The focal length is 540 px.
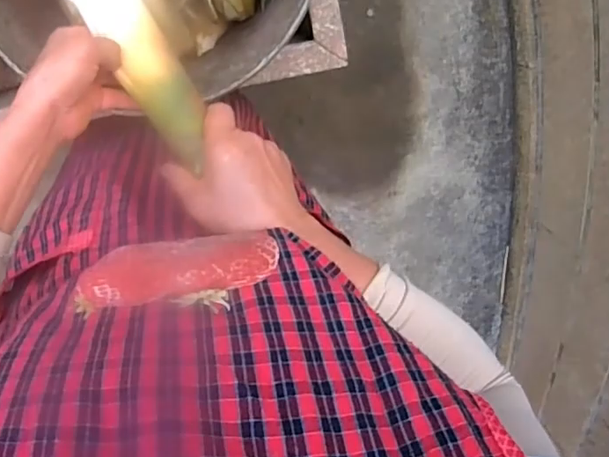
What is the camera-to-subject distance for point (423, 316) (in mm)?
389

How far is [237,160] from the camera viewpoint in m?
0.366

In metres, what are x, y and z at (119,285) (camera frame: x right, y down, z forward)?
(-0.109, 0.037, 0.313)

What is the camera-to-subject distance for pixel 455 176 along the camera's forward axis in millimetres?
1467

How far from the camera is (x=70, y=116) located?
35.2cm

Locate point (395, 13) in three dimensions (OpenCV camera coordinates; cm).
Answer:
(23.4, -49.9, 121.8)

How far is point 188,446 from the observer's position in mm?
203

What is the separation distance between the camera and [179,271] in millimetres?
321

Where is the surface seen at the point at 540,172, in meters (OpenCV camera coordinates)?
(0.655, -0.121, 1.389)

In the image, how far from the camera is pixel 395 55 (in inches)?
49.89

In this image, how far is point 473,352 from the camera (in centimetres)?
39.1

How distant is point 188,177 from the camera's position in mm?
388
